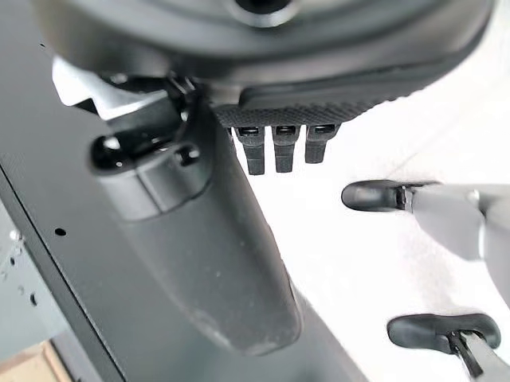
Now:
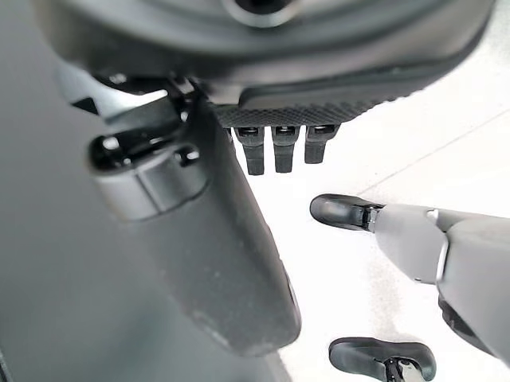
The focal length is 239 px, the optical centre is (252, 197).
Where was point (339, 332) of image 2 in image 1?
[393, 311]
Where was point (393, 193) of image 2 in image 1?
[423, 169]
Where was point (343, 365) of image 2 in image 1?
[404, 342]
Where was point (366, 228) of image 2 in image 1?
[403, 208]
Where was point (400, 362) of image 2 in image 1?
[462, 333]
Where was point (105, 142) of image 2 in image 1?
on the gripper
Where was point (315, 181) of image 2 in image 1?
[343, 172]
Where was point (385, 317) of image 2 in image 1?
[438, 292]
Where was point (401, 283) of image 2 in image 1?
[448, 256]
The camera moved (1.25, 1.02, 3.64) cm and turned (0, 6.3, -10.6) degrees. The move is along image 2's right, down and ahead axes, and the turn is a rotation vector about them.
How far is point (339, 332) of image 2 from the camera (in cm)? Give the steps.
In image 1: (393, 311)
Lens distortion: small
With the camera's turn undone = (393, 311) rotated by (0, -6.3, 10.6) degrees = (338, 326)
Shift in y = 326 - 332 = -6 px, too small to triangulate
Depth ≈ 48.8 cm
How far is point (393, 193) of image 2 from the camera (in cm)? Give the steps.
In image 1: (423, 169)
Lens distortion: small
With the camera's turn undone = (423, 169) rotated by (0, -6.3, 10.6) degrees = (388, 198)
Shift in x = 388 - 393 = -5 px, too small to triangulate
Depth ≈ 46.3 cm
